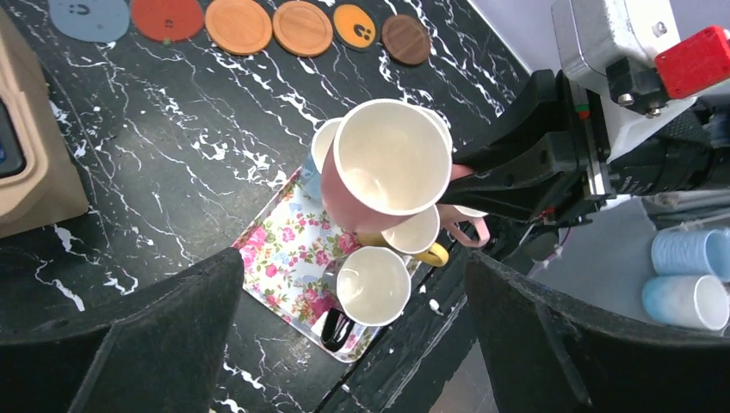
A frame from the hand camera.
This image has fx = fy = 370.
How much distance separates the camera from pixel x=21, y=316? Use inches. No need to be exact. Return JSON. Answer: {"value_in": 15}
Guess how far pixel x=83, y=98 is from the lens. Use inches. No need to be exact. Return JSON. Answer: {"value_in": 17}
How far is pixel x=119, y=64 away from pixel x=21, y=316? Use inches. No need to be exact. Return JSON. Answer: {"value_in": 12}
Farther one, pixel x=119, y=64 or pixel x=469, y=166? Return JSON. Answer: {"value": "pixel x=119, y=64"}
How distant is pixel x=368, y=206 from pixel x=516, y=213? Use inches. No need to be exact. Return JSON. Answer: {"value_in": 5}
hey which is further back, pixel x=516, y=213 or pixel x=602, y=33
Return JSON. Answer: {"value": "pixel x=516, y=213"}
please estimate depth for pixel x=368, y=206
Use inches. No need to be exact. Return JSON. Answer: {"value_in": 9}
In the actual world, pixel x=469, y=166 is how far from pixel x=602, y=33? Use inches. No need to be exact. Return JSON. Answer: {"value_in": 5}
